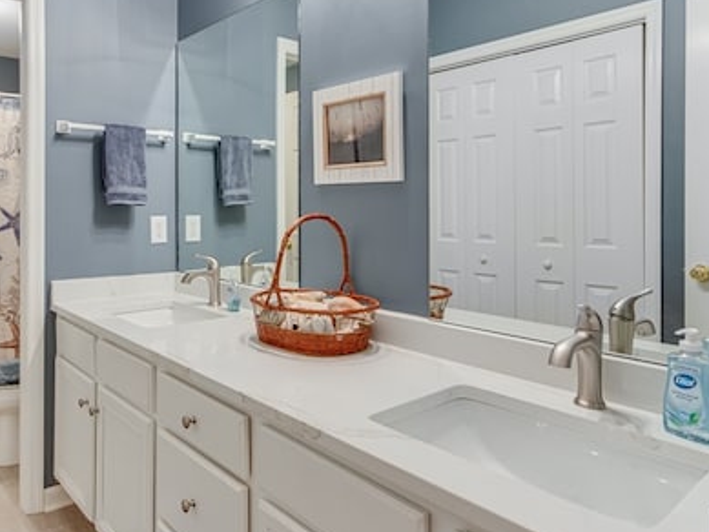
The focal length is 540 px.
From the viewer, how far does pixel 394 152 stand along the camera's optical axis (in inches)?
57.9

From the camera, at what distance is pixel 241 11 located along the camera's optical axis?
1.96m

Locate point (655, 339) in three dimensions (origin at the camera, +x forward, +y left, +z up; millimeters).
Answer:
(1127, -555, -132)

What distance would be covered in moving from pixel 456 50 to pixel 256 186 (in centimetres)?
94

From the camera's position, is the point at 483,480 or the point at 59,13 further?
the point at 59,13

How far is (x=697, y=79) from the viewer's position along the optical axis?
3.41 ft

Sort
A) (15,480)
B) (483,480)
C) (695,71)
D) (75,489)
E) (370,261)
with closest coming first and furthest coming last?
(483,480)
(695,71)
(370,261)
(75,489)
(15,480)

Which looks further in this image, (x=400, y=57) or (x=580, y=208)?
(x=400, y=57)

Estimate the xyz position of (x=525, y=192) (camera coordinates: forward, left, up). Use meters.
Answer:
(1.27, -0.38, 0.17)

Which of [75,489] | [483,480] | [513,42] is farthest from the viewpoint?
[75,489]

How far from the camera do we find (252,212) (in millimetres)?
2044

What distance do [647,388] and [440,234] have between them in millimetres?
545

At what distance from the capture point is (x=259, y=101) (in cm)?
193

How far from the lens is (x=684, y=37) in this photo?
3.43ft

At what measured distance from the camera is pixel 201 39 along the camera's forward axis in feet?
7.17

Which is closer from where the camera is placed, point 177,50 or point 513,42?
point 513,42

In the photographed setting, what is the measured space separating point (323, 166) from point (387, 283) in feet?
1.39

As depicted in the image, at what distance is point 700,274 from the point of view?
108 centimetres

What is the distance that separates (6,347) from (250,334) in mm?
2526

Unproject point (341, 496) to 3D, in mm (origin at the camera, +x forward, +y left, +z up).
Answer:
(921, 29, -372)

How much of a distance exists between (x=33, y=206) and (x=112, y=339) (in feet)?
2.48

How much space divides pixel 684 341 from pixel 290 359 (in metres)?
0.79

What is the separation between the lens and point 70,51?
6.47 ft
